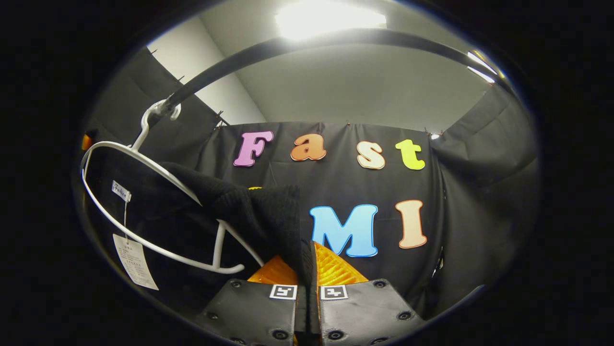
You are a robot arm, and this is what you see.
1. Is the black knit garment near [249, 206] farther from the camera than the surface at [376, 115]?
No
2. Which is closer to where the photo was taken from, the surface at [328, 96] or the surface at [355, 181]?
The surface at [355, 181]
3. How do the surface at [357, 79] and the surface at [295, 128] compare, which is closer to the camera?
The surface at [295, 128]
